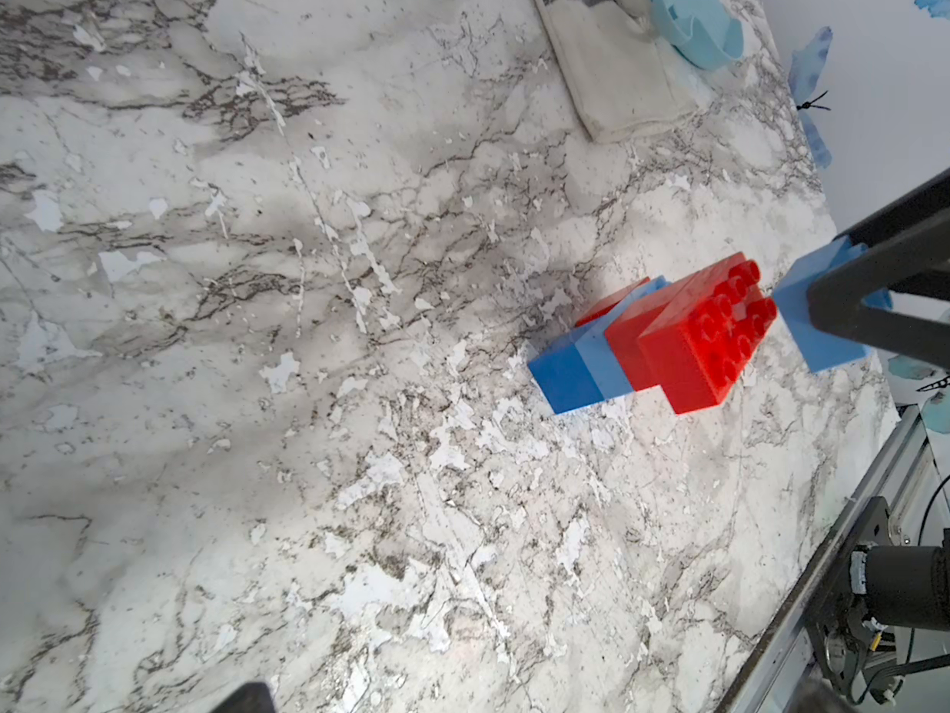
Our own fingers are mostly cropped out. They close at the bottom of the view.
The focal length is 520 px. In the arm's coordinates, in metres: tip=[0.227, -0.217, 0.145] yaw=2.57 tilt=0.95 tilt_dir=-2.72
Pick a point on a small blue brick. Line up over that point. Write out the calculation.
Small blue brick: pixel (825, 349)
Spot straight below the gripper: (310, 630)
Offset right in the image ~ 0.108 m
Offset up in the image ~ 0.084 m
Image right, in the arm's axes = (cos(yaw), sin(yaw)) = (cos(2.57), sin(2.57)) = (-0.841, 0.541)
Image up, in the arm's axes = (-sin(yaw), cos(yaw)) = (-0.541, -0.841)
Move = offset right * image right + offset up * image up = 0.108 * (-0.841, 0.541) + 0.084 * (-0.541, -0.841) = (-0.136, -0.012) m
New position = tip + move = (0.227, -0.217) + (-0.136, -0.012) = (0.091, -0.229) m
Length of the move = sqrt((-0.136)**2 + (-0.012)**2) = 0.137 m
Already lined up (within 0.02 m)? 0.137 >= 0.02, so no
